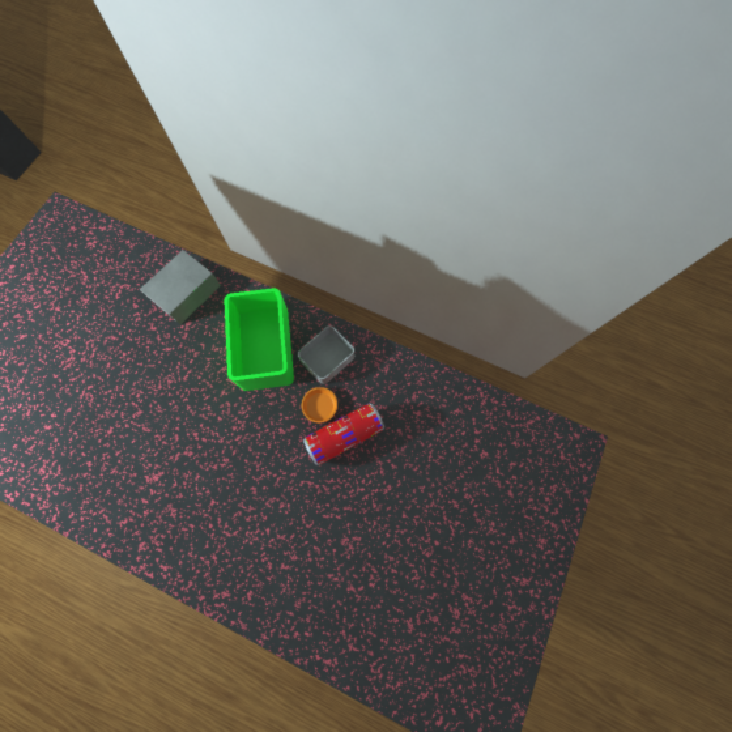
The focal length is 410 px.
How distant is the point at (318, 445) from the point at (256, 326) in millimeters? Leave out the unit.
272
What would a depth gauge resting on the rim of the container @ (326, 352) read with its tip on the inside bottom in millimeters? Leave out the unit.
33
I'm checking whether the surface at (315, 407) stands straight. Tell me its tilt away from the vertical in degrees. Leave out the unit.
89
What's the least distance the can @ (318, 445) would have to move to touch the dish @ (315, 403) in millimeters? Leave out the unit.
12
